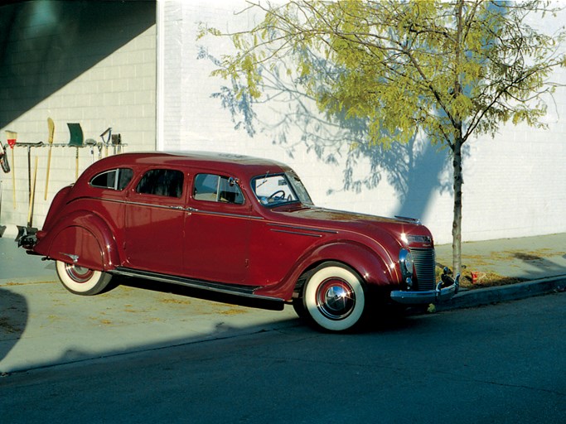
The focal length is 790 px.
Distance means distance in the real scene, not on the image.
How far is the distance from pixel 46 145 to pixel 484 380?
9885 millimetres

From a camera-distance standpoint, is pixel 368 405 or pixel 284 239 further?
pixel 284 239

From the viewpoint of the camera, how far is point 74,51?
47.5 ft

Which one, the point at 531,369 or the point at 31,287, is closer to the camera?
the point at 531,369

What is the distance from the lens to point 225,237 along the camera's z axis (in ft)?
29.7

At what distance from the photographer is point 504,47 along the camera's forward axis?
11250 mm

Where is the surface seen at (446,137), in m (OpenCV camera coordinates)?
(2.38, -1.09, 11.43)

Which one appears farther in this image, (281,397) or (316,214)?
(316,214)

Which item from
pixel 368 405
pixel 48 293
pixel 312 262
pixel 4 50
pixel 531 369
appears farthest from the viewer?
pixel 4 50

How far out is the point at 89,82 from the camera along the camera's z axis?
46.4ft

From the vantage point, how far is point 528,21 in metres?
18.0

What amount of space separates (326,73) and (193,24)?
2.81m

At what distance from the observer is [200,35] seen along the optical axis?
12.5 meters

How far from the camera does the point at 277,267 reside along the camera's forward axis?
880cm

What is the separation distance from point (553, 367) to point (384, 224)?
253cm

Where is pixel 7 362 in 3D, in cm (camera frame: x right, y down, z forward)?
(-247, 134, 702)

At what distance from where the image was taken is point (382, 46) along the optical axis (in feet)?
36.9

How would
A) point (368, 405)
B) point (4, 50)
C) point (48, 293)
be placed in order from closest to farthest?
point (368, 405)
point (48, 293)
point (4, 50)

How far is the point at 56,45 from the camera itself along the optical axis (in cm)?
1488

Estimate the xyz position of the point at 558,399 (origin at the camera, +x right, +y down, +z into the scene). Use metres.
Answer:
(2.11, 1.44, 6.04)

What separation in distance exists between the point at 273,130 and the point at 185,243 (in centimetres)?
502

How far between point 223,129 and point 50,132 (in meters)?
3.51

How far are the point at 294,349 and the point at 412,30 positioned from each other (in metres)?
5.38
